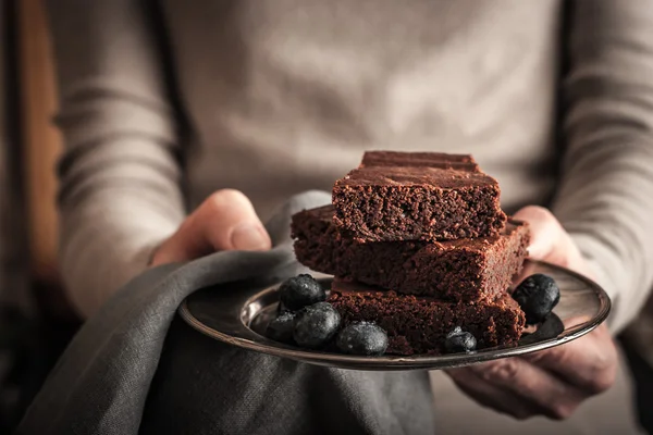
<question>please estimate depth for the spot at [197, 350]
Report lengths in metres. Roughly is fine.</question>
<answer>0.46 m</answer>
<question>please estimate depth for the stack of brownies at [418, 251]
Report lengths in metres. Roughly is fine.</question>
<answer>0.47 m</answer>
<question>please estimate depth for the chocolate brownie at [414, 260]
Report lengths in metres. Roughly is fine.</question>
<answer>0.47 m</answer>
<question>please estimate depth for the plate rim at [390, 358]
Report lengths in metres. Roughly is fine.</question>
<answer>0.40 m</answer>
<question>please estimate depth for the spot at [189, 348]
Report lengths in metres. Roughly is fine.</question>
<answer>0.46 m</answer>
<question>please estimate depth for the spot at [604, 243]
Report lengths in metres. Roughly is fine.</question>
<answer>0.62 m</answer>
